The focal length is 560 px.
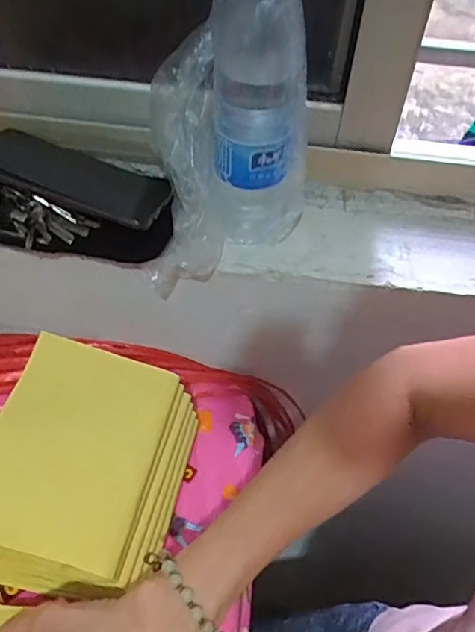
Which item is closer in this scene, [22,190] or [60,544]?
[60,544]

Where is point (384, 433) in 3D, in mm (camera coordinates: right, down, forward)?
(95, 76, 363)

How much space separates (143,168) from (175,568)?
14.45 inches

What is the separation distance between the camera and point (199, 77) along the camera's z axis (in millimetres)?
455

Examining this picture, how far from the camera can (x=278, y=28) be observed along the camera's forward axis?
400 mm

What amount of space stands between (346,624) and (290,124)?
0.471 meters

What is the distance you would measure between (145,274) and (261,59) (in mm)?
202

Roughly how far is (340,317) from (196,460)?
187 mm

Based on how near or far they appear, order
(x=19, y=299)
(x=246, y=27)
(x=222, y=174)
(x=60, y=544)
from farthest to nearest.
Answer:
(x=19, y=299), (x=222, y=174), (x=246, y=27), (x=60, y=544)

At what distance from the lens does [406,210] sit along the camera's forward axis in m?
0.540

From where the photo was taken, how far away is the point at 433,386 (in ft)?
1.167

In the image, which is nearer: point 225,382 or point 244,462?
point 244,462

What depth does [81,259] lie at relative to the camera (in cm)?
49.7

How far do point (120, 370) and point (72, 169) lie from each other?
0.218 meters

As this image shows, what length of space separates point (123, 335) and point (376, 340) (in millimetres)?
250

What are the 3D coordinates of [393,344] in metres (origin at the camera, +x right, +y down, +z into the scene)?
(0.149, 0.027, 0.536)

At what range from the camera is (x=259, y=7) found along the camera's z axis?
0.384 m

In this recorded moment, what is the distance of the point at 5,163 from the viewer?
549mm

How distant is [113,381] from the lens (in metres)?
0.435

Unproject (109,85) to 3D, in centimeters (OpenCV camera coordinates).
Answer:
(-11.3, -20.4, 49.4)

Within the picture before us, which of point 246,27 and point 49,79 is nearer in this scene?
point 246,27

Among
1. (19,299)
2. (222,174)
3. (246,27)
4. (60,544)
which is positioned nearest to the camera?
(60,544)

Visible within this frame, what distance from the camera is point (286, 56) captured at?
41.6 cm
